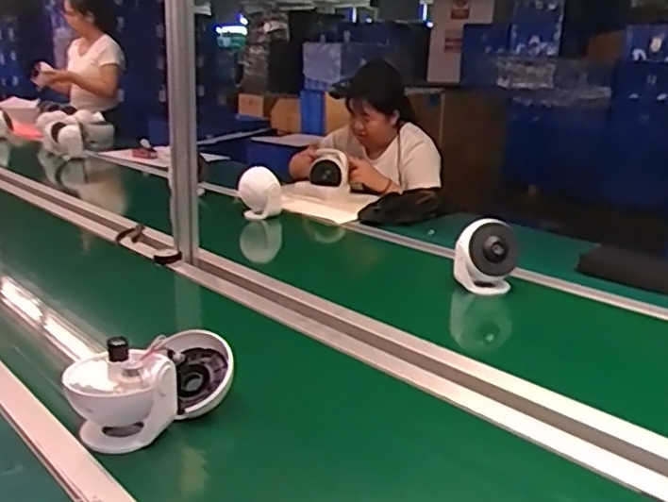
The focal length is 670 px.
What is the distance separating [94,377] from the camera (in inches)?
30.30

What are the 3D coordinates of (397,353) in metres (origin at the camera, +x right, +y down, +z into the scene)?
(0.096, 0.155, 1.009)

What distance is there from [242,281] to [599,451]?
72.5 cm

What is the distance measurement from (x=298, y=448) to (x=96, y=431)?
232mm

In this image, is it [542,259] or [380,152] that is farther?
[380,152]

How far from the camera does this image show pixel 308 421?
0.817 m

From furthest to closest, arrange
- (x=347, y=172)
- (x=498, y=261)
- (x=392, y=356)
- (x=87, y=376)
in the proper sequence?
(x=347, y=172), (x=498, y=261), (x=392, y=356), (x=87, y=376)

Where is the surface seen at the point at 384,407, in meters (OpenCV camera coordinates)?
(0.062, 0.190, 0.812)

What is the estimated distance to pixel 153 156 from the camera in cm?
275.7

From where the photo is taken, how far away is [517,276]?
1.264m

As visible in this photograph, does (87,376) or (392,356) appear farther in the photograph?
(392,356)

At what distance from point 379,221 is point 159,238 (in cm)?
56.8

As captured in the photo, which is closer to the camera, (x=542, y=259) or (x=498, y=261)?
(x=498, y=261)

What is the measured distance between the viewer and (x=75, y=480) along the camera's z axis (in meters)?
0.685

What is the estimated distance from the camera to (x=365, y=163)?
2106 millimetres

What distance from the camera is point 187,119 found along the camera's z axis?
136.6 centimetres

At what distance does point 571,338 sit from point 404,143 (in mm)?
1131

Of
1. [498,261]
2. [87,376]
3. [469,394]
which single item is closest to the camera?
[87,376]

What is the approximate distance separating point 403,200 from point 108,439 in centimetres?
115.2

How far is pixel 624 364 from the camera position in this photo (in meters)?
1.135

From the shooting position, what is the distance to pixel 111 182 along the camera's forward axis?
9.011ft

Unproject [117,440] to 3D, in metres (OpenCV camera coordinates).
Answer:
(-0.244, 0.214, 0.752)

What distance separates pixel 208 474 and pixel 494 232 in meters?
0.736
